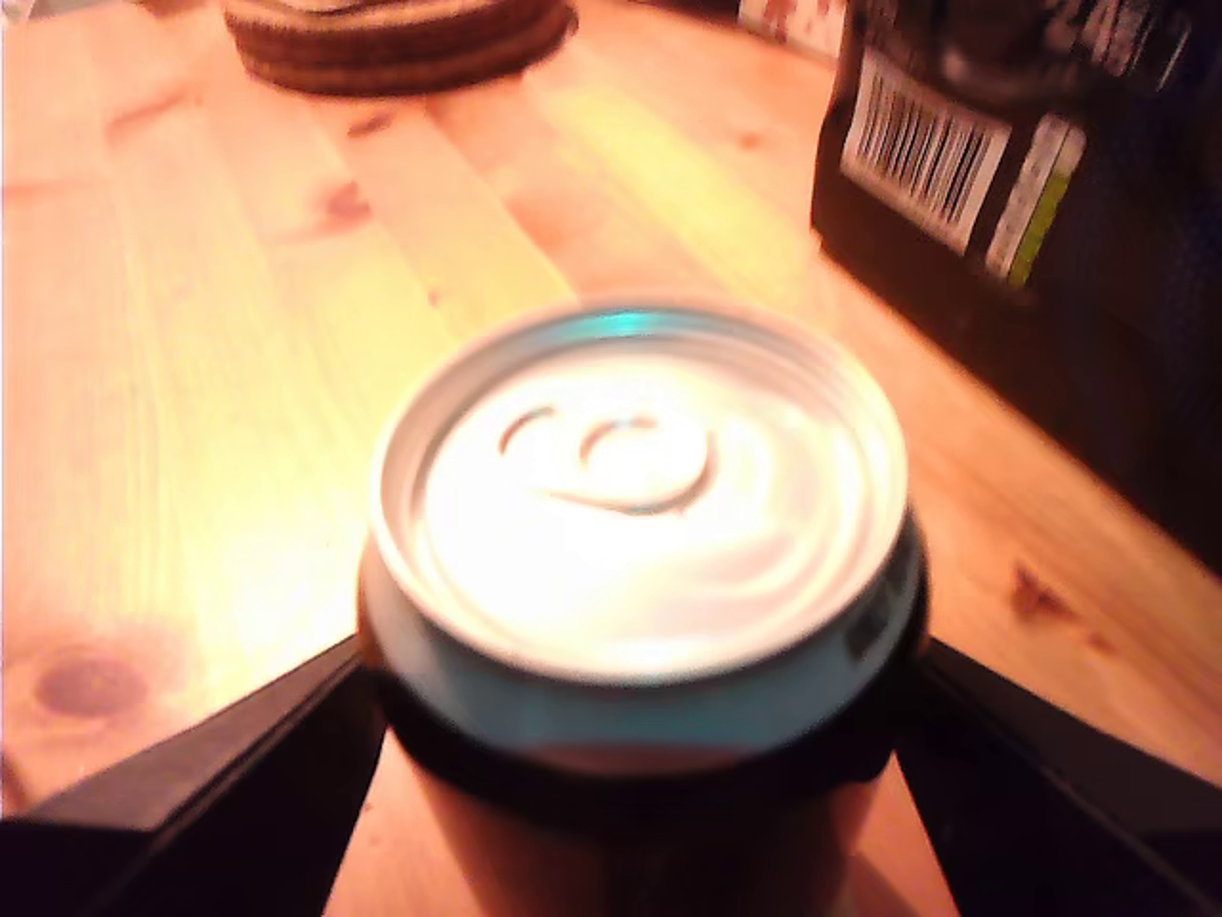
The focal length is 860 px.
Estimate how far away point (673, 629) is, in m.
0.08
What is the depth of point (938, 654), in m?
0.12
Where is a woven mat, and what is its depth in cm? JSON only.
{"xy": [392, 37], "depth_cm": 42.3}
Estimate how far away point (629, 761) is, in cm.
8.1
